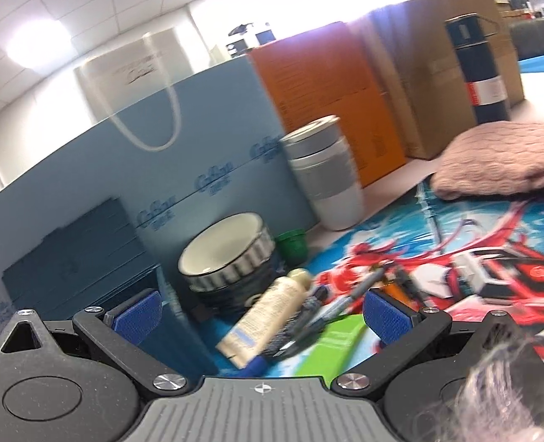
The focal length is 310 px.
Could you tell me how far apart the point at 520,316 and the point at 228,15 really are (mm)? Approximately 4323 mm
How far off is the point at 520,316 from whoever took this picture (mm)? Approximately 172 mm
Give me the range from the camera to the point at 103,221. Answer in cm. Approximately 33.3 cm
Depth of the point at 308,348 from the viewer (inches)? Approximately 10.1 in
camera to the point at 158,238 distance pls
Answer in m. Approximately 0.375 m
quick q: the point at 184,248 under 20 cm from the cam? No
